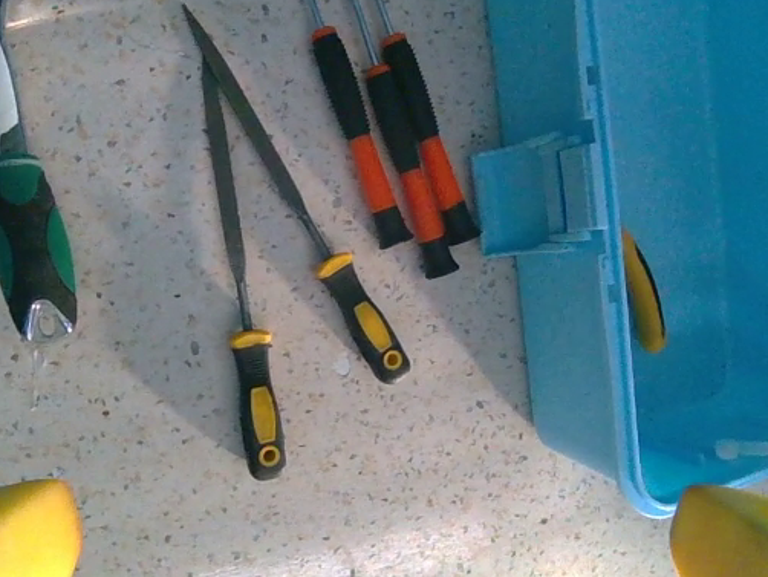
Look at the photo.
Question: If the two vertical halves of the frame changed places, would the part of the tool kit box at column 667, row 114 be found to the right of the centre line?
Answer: No.

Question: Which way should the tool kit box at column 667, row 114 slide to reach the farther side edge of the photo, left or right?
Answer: Left.

